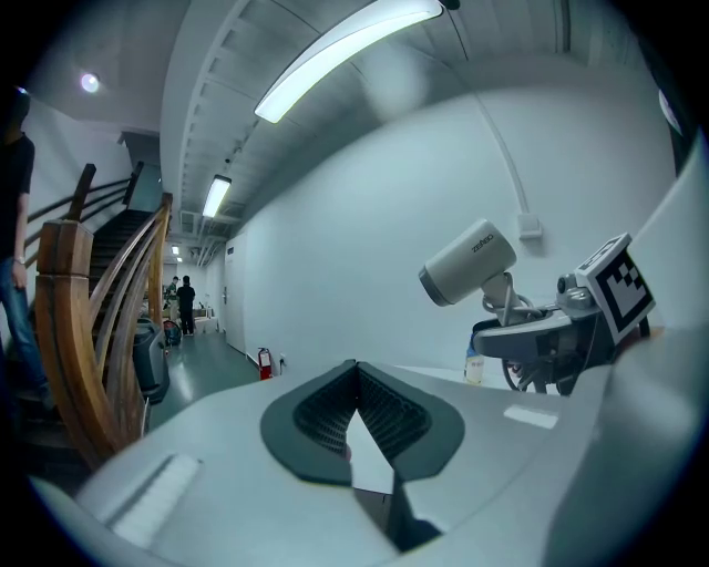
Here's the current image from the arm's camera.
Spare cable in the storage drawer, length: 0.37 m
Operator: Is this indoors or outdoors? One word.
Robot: Indoors
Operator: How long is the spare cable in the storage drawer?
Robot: 0.37 m
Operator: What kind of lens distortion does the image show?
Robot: Strong fisheye distortion
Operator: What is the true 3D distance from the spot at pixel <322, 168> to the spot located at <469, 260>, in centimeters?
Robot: 162 centimetres.
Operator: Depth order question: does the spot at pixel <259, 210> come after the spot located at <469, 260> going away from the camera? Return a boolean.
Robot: True
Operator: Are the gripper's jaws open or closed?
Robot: Closed, tips touching
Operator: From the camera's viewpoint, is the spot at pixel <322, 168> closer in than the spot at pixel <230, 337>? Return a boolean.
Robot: True
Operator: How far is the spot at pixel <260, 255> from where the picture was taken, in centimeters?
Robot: 206 centimetres.
